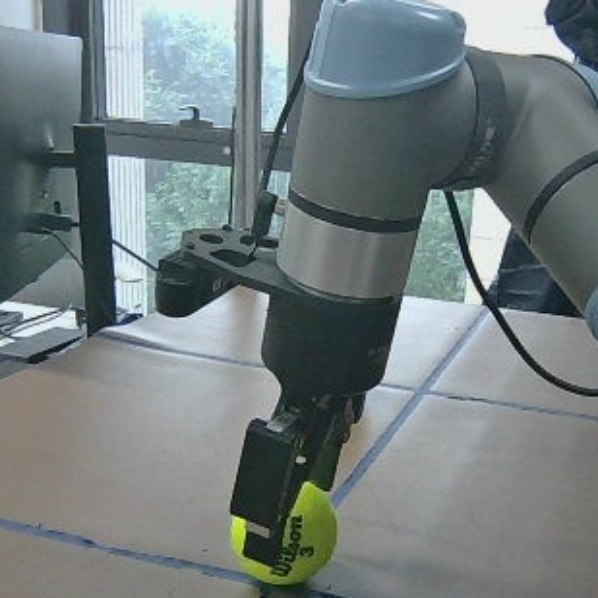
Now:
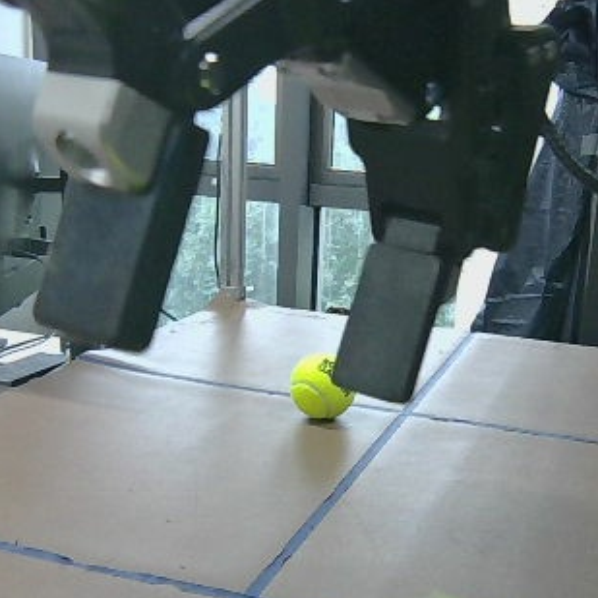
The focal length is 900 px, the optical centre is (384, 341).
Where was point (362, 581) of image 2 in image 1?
[383, 565]
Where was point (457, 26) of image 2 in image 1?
moved
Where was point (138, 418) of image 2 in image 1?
[156, 397]
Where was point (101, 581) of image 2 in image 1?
[125, 564]
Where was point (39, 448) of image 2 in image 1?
[59, 427]
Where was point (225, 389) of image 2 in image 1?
[241, 367]
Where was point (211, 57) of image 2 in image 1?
moved
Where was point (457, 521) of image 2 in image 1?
[476, 503]
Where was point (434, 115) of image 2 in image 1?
moved
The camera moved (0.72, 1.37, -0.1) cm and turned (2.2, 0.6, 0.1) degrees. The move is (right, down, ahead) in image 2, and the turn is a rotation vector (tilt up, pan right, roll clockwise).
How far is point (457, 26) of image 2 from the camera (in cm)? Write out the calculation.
In image 1: it moved, so can't triangulate
Depth by eye: about 28.6 cm
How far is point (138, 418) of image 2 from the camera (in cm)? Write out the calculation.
In image 1: (156, 397)
Lens distortion: small
Corrected for the turn = (156, 397) rotated by (-2.2, -0.6, -0.1) degrees = (145, 432)
Parallax in y = 432 - 418 = 14 px
Pixels from centre = 432 - 341 = 91 px
Depth = (focal length * move down - pixels from centre * move ahead) / parallax = (900 * 1.37 - 91 * (-0.1)) / 14 = (1233 - (-9.1)) / 14 = 1242.1 / 14 = 88.7 cm
